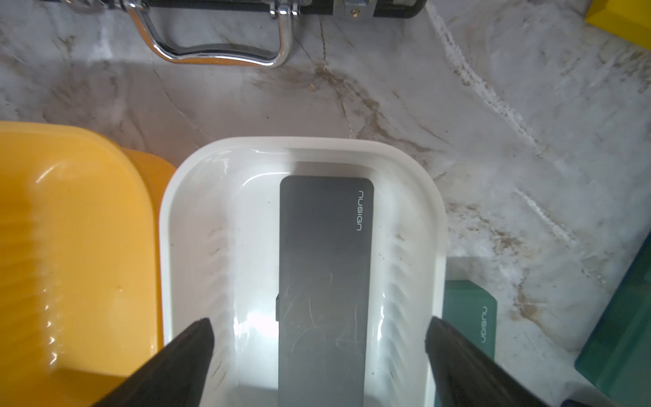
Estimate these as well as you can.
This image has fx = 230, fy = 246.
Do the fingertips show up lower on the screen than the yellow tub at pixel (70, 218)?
Yes.
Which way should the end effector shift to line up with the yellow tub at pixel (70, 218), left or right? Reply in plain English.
Relative to my fingers, the yellow tub at pixel (70, 218) is on my left.
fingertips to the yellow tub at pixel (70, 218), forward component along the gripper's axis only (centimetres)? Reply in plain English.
The yellow tub at pixel (70, 218) lies ahead of the gripper tips, along the gripper axis, by 10.4 centimetres.
